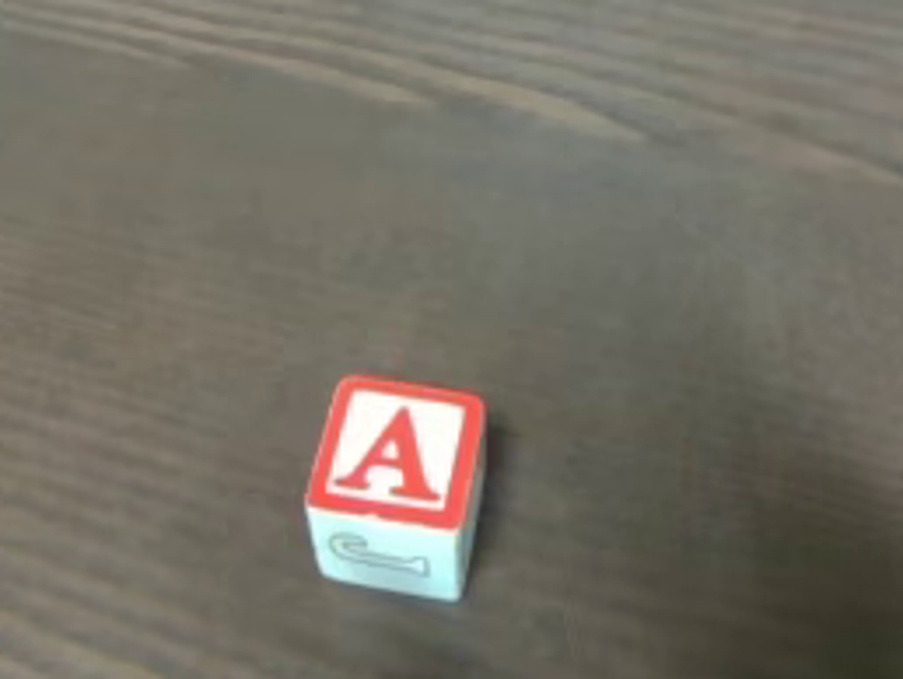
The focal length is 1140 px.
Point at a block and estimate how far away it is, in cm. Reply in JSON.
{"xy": [393, 502], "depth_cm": 21.2}
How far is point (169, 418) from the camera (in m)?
0.260
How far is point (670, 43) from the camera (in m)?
0.349
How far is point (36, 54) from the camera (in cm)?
34.9
